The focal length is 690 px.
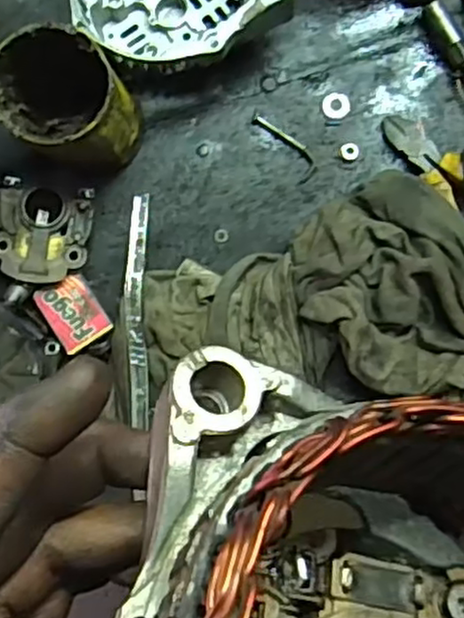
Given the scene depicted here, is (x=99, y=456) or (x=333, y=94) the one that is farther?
(x=333, y=94)

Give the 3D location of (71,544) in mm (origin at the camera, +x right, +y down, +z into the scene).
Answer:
(-46, 66, 204)

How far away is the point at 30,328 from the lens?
1.658 feet

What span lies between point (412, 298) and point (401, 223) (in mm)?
54

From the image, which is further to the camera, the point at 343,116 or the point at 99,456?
the point at 343,116

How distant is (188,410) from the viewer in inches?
6.81

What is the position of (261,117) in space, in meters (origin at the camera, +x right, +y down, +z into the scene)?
(0.023, -0.145, 0.507)

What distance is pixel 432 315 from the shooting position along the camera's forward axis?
0.467m

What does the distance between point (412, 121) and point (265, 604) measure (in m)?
0.392

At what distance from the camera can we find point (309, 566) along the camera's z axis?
20.6 cm

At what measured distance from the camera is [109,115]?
418 mm

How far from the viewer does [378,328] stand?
1.536 feet

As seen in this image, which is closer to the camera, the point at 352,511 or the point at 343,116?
the point at 352,511

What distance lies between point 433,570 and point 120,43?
1.408 ft

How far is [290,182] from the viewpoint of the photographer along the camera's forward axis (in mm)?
504

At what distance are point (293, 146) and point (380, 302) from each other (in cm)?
13.7

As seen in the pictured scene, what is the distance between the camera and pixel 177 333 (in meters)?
0.494

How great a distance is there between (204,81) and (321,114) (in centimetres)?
9.3

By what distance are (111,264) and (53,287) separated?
46mm

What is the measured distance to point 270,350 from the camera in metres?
0.491

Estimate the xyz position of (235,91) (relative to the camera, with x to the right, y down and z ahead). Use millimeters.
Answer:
(2, -166, 511)
